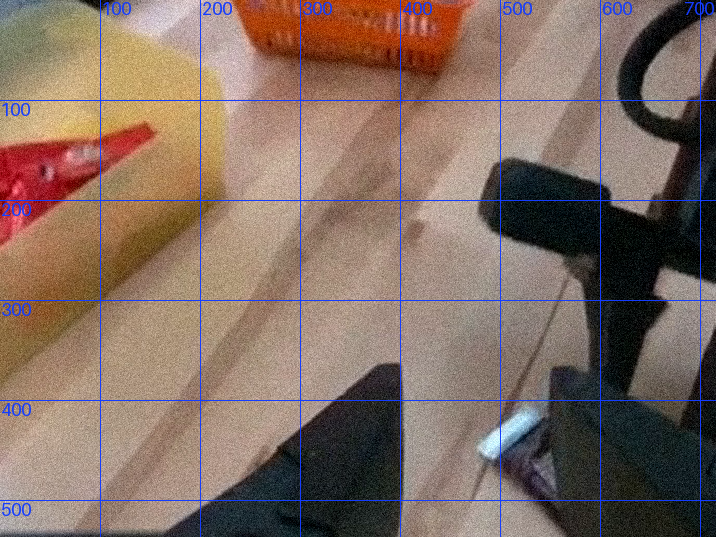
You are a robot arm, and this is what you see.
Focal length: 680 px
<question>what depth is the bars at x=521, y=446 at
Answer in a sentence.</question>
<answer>The bars at x=521, y=446 have a depth from the camera of 10.8 inches.</answer>
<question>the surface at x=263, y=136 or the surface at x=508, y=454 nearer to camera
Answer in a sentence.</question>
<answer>Of the surface at x=263, y=136 and the surface at x=508, y=454, the camera is closer to the surface at x=508, y=454.</answer>
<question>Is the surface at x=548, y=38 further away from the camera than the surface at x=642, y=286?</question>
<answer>yes</answer>
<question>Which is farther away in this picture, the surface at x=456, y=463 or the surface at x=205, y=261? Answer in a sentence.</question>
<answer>Comparing how far the surface at x=456, y=463 and the surface at x=205, y=261 are from the camera, the farther is the surface at x=205, y=261.</answer>
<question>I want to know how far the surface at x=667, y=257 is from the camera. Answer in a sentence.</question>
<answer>Looking through the camera, the surface at x=667, y=257 is about 9.4 inches away.</answer>
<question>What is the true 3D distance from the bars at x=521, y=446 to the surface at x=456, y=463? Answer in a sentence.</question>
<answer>The distance from the bars at x=521, y=446 to the surface at x=456, y=463 is 1.1 inches.</answer>
